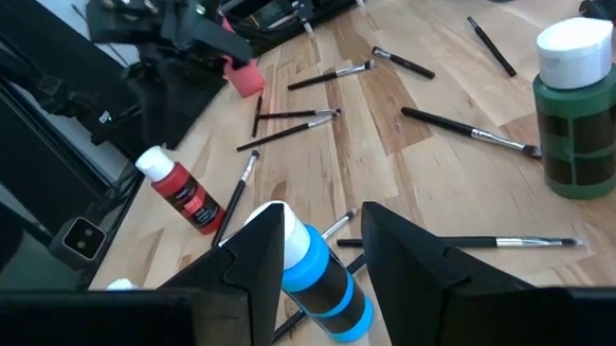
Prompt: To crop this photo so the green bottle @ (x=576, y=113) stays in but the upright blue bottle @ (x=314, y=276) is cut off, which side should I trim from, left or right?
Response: Left

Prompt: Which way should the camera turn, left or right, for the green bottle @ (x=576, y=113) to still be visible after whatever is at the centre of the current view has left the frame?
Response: Right

